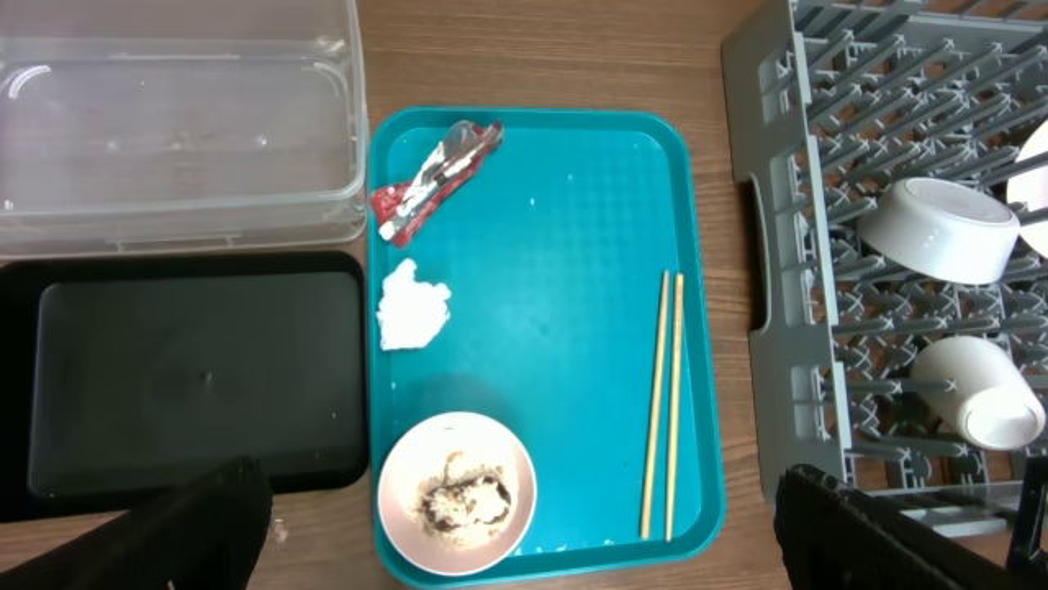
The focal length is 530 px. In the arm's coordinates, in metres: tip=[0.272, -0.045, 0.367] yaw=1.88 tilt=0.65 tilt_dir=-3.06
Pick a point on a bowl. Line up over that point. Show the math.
Bowl: pixel (452, 433)
Going straight down, the gripper lands at: (449, 412)
Offset right in the picture ≈ 0.005 m
Offset up in the picture ≈ -0.017 m
Picture right, in the arm's axes = (cos(yaw), sin(yaw)) = (cos(1.88), sin(1.88)) = (-0.304, 0.953)
Picture up, in the arm's axes = (-sin(yaw), cos(yaw)) = (-0.953, -0.304)
Move = offset right × picture right + offset up × picture up = 0.005 × (-0.304, 0.953) + (-0.017) × (-0.953, -0.304) = (0.015, 0.010) m
New position = tip + move = (0.272, -0.045) + (0.015, 0.010) = (0.287, -0.035) m
Length of the move = √(0.015² + 0.010²) = 0.018 m
Lined up to begin with (within 0.02 m)? 0.018 < 0.02, so yes
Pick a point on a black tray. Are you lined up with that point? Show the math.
Black tray: pixel (184, 366)
Going straight down, the gripper lands at: (449, 412)
Offset right in the picture ≈ -0.214 m
Offset up in the picture ≈ 0.033 m
Picture right, in the arm's axes = (cos(yaw), sin(yaw)) = (cos(1.88), sin(1.88)) = (-0.304, 0.953)
Picture up, in the arm's axes = (-sin(yaw), cos(yaw)) = (-0.953, -0.304)
Move = offset right × picture right + offset up × picture up = -0.214 × (-0.304, 0.953) + 0.033 × (-0.953, -0.304) = (0.034, -0.214) m
New position = tip + move = (0.272, -0.045) + (0.034, -0.214) = (0.306, -0.259) m
Length of the move = √(0.034² + (-0.214)²) = 0.217 m
Lined up (within 0.02 m)? 0.217 ≥ 0.02, so no
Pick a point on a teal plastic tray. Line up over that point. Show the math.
Teal plastic tray: pixel (551, 243)
Going straight down, the gripper lands at: (449, 412)
Offset right in the picture ≈ 0.090 m
Offset up in the picture ≈ 0.153 m
Picture right, in the arm's axes = (cos(yaw), sin(yaw)) = (cos(1.88), sin(1.88)) = (-0.304, 0.953)
Picture up, in the arm's axes = (-sin(yaw), cos(yaw)) = (-0.953, -0.304)
Move = offset right × picture right + offset up × picture up = 0.090 × (-0.304, 0.953) + 0.153 × (-0.953, -0.304) = (-0.173, 0.039) m
New position = tip + move = (0.272, -0.045) + (-0.173, 0.039) = (0.099, -0.006) m
Length of the move = √((-0.173)² + 0.039²) = 0.177 m
Lined up to begin with (within 0.02 m)? 0.177 ≥ 0.02, so no
